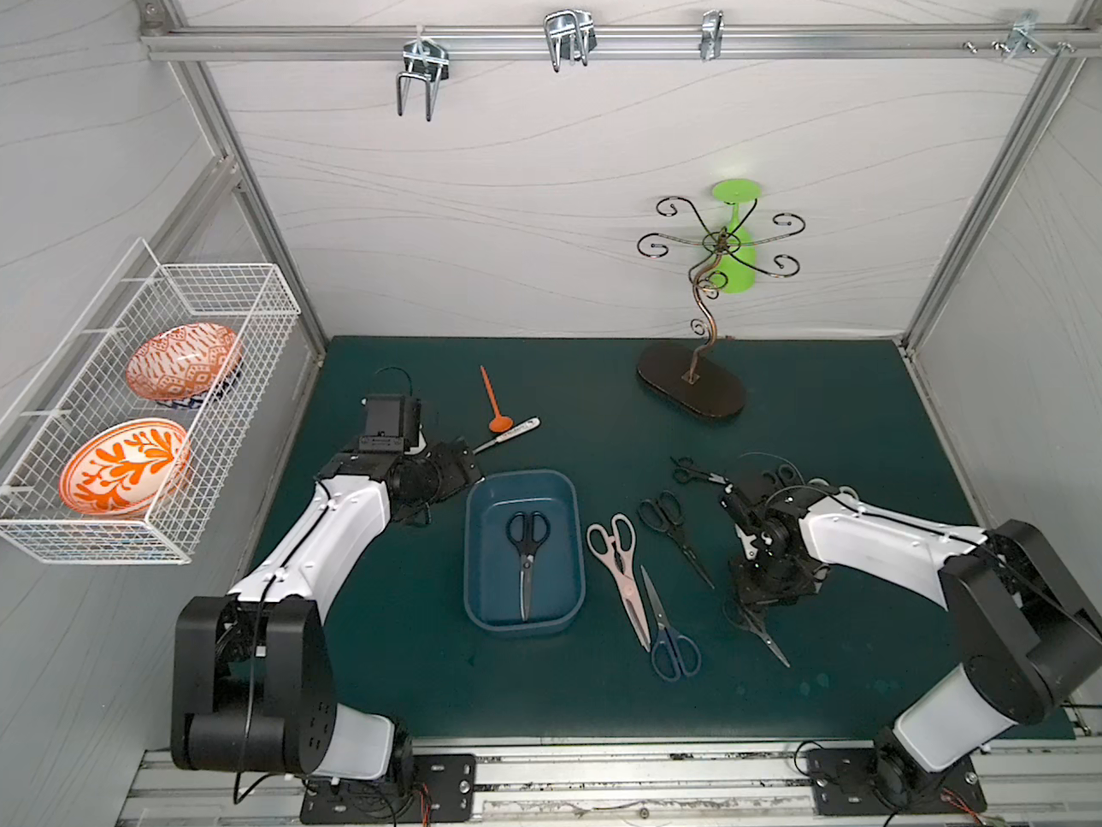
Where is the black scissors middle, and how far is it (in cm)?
(662, 515), 98.6 cm
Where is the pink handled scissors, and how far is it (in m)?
(614, 542), 0.957 m
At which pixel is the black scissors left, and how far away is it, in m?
(526, 533), 0.959 m
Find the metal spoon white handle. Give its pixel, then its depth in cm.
(527, 427), 109.6 cm
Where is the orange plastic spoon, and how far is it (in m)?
(502, 422), 1.111 m
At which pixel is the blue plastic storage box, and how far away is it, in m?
(523, 553), 0.943 m
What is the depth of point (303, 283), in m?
1.149
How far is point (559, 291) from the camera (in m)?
1.192
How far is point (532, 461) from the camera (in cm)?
108.5
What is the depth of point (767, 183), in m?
1.014
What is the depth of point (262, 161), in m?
0.968
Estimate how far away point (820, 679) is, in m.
0.837
